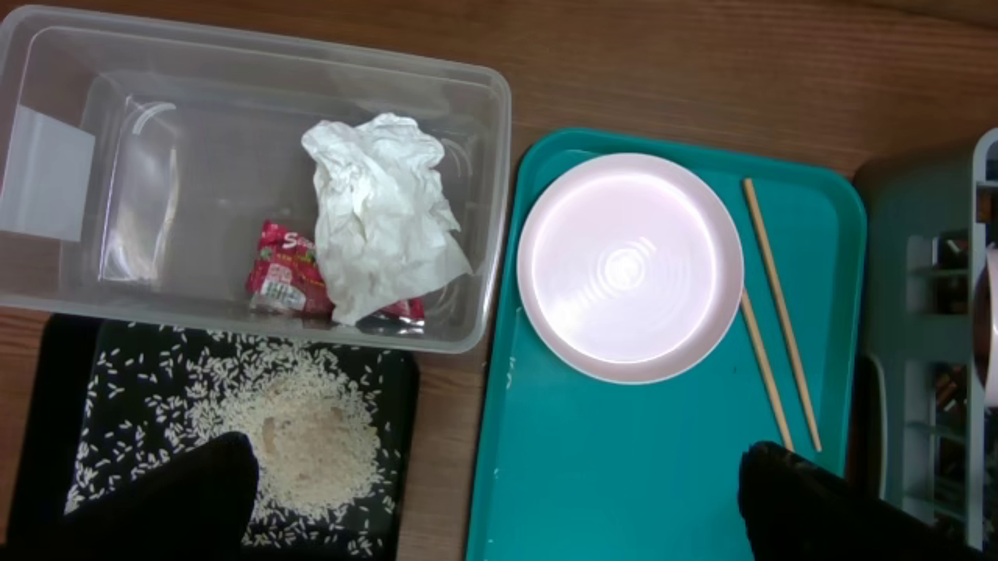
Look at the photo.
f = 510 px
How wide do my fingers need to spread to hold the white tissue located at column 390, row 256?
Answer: approximately 9.7 cm
